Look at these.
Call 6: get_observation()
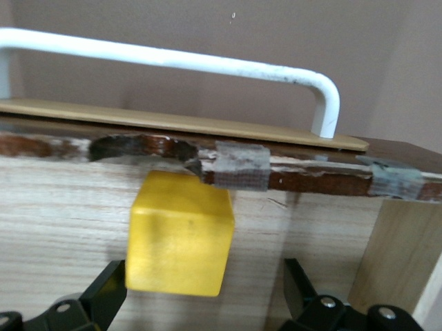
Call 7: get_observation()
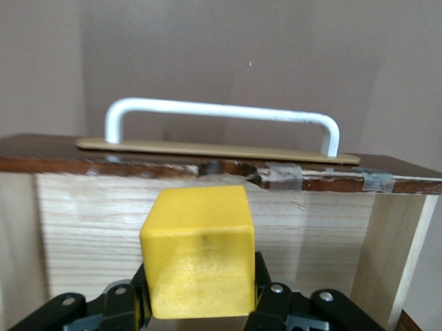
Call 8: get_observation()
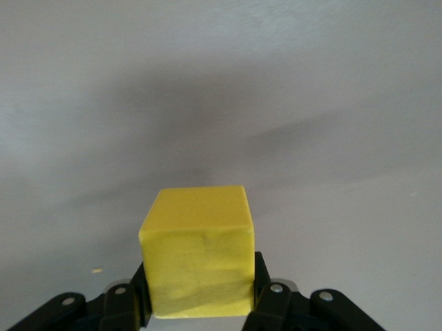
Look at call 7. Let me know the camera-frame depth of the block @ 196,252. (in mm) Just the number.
118

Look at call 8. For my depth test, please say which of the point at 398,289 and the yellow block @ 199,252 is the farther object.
point at 398,289

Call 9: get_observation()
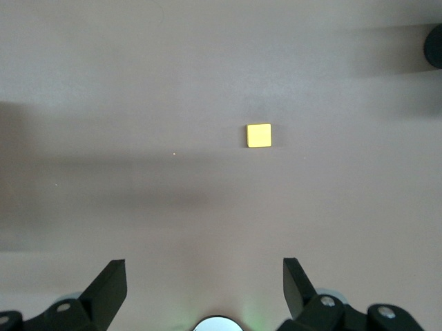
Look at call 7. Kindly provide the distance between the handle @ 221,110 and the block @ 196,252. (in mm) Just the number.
101

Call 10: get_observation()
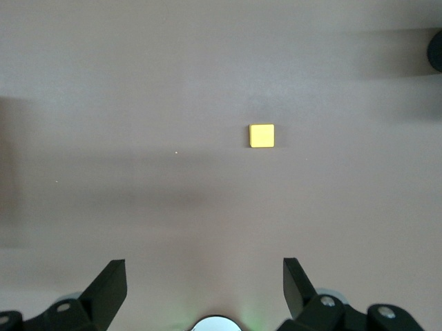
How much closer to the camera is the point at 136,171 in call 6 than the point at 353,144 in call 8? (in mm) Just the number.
50

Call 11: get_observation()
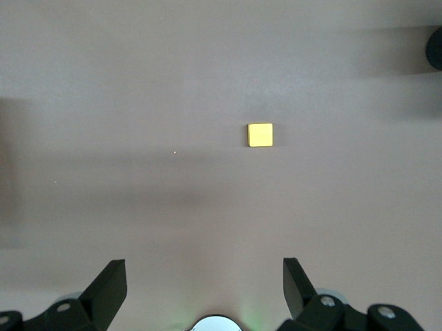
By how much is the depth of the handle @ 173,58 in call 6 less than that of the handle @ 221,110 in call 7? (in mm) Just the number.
66

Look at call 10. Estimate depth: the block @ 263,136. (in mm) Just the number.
584

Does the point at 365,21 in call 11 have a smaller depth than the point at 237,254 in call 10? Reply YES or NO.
YES.

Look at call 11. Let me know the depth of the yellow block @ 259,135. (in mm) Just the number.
583

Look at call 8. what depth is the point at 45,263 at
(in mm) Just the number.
270

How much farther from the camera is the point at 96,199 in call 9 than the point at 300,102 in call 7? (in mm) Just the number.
344

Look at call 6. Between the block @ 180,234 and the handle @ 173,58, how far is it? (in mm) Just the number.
80

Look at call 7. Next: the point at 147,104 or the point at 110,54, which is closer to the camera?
point at 147,104

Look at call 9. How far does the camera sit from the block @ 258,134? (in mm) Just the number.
584

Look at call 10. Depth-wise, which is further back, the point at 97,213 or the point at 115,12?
point at 97,213

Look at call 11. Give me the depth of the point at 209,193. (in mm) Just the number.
660

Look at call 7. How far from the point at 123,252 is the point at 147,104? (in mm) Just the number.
139

